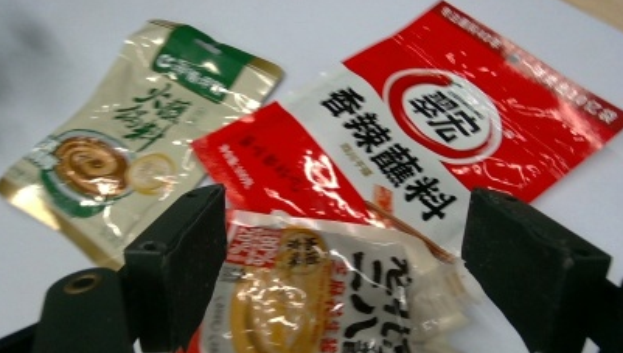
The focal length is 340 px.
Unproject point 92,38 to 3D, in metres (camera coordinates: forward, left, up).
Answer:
(0.299, 0.195, 0.123)

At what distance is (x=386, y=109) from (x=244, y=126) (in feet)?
0.316

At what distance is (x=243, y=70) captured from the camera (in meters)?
0.254

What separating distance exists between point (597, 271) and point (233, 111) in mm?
225

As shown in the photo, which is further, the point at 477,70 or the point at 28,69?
the point at 28,69

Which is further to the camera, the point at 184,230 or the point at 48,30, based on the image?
the point at 48,30

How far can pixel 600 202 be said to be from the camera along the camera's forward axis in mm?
197

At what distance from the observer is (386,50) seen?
259 millimetres

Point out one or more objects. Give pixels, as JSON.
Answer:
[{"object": "small clear-fronted sachet", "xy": [325, 304]}]

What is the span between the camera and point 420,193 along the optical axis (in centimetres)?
19.8

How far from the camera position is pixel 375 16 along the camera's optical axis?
0.280m

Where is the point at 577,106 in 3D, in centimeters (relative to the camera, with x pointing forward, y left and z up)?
(21.2, -16.8, 4.4)

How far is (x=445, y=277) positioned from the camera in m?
0.167

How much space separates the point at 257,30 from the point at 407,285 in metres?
0.233

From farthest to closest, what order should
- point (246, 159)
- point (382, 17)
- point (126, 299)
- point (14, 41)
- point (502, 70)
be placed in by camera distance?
point (14, 41) → point (382, 17) → point (502, 70) → point (246, 159) → point (126, 299)

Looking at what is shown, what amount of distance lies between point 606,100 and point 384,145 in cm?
13.8

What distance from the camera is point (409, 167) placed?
0.681 feet

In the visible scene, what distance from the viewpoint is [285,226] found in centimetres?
18.8
